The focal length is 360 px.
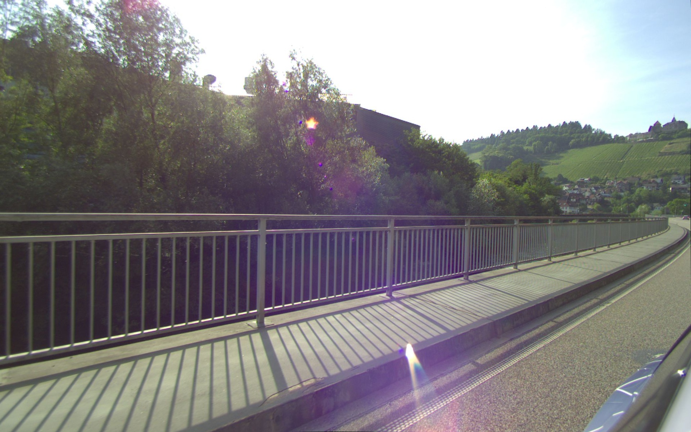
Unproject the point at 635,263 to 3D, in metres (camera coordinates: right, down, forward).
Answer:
(8.23, 1.39, 9.96)

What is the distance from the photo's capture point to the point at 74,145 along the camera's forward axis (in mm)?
18512

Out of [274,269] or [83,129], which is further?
[274,269]

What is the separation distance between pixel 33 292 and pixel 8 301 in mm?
1169

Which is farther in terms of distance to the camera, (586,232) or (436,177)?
(436,177)

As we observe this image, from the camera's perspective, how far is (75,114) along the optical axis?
18054 mm

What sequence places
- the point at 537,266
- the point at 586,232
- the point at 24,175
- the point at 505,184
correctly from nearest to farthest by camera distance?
the point at 537,266
the point at 586,232
the point at 24,175
the point at 505,184

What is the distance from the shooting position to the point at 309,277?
29183 mm

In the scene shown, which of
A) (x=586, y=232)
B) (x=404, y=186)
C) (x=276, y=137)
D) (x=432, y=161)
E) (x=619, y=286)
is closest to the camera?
(x=619, y=286)

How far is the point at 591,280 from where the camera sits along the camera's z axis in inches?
282

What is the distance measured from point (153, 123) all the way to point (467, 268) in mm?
14609

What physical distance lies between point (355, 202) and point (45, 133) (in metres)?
19.8

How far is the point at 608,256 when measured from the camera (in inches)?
433

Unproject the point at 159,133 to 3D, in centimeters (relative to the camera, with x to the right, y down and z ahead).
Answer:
(-947, -396, 1863)

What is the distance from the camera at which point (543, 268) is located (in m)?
8.29

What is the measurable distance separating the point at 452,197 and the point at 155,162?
97.7 feet

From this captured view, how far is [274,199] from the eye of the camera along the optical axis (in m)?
23.0

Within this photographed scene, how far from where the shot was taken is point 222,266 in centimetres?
2104

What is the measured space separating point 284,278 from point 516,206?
52.1m

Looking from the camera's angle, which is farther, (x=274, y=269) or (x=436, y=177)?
(x=436, y=177)

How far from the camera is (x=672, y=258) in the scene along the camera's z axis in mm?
12545

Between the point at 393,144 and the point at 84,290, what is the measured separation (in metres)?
45.5

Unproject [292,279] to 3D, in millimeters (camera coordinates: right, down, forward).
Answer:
(-3719, 5033, 27672)
